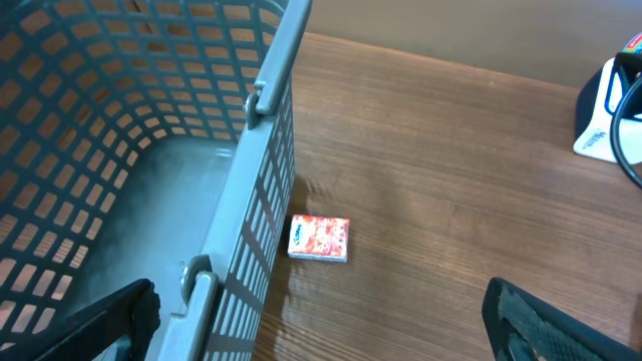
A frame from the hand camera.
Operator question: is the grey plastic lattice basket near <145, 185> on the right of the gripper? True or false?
false
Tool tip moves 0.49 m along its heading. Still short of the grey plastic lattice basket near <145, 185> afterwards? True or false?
false
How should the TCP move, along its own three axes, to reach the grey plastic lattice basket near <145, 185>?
0.245 m to the left / 0.131 m down / 0.332 m forward
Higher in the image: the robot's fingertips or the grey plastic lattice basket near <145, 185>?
the grey plastic lattice basket near <145, 185>
